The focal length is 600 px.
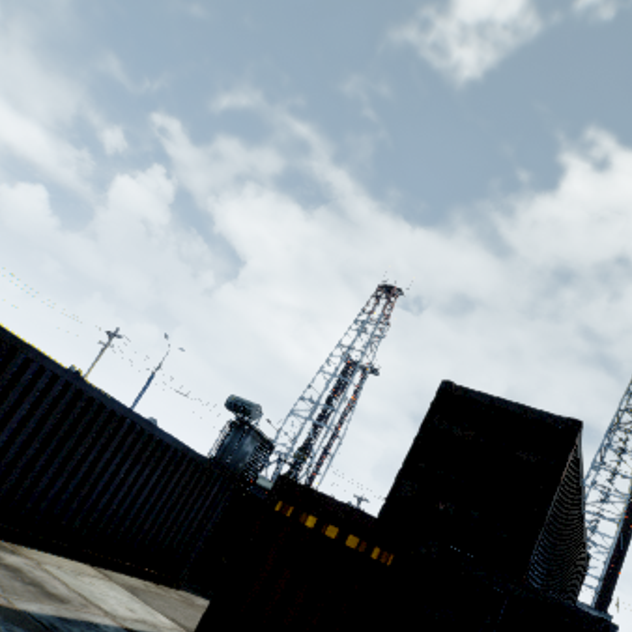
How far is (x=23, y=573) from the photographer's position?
349 inches

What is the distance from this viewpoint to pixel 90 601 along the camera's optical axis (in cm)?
916

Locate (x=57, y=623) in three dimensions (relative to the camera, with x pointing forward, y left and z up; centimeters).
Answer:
(729, 317, -387)

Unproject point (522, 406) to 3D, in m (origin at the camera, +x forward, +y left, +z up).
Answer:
(10.14, -3.66, -1.68)

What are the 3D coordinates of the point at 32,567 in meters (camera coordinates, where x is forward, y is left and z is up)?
(9.48, 4.46, -4.08)

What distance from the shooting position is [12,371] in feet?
32.8

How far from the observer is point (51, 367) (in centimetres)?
1050

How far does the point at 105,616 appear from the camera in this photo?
872 centimetres

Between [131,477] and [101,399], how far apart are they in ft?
6.70

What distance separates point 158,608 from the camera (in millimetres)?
11029

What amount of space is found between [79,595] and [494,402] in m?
7.51

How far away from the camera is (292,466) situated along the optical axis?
64650 mm

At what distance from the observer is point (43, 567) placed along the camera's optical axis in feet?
32.3

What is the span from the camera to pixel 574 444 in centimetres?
941
